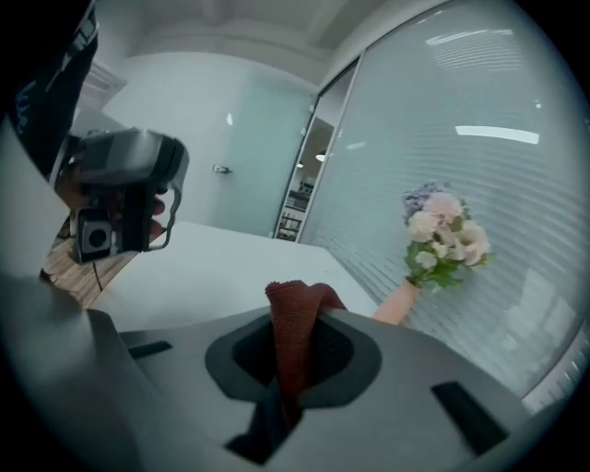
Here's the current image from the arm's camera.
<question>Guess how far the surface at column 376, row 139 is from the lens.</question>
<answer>0.464 meters</answer>
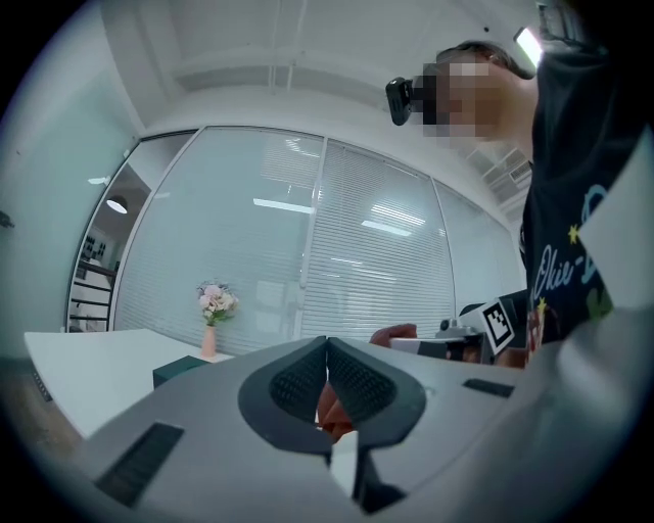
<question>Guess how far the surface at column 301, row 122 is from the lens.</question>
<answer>1.111 meters</answer>
